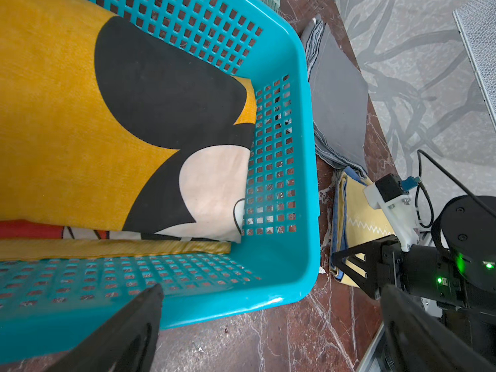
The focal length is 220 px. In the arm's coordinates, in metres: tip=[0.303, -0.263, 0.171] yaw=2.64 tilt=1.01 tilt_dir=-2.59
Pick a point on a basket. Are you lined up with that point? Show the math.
Basket: at (26, 308)
Where the gripper would land if lowered straight down: (211, 287)
Gap right in the picture: about -0.082 m
Gap up in the picture: about -0.003 m
Picture right, in the arm's axes = (cos(yaw), sin(yaw)) = (cos(2.64), sin(2.64)) = (-0.877, 0.481)
Picture up, in the arm's axes = (-sin(yaw), cos(yaw)) = (-0.481, -0.877)
Move = gap right * picture right + gap up * picture up = -0.082 * (-0.877, 0.481) + (-0.003) * (-0.481, -0.877) = (0.073, -0.037) m
Target = tip + move = (0.303, -0.263) + (0.073, -0.037) = (0.376, -0.300) m
Distance to move = sqrt(0.073^2 + (-0.037)^2) = 0.082 m
Lined up (within 0.02 m)? 0.082 >= 0.02, so no
